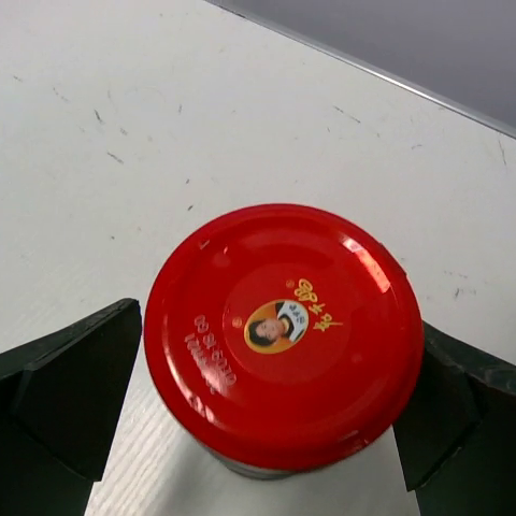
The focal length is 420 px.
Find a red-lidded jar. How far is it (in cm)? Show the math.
Location: (284, 339)
Edges: (186, 239), (380, 434)
Size in pixels = √((380 - 186)² + (434 - 239)²) = 275 px
Real size ≈ 6.2 cm
Depth = focal length × real size / size in pixels = 420 × 6.2 / 275 = 9.5 cm
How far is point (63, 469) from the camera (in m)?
0.10
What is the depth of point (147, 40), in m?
0.36
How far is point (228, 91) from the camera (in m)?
0.33
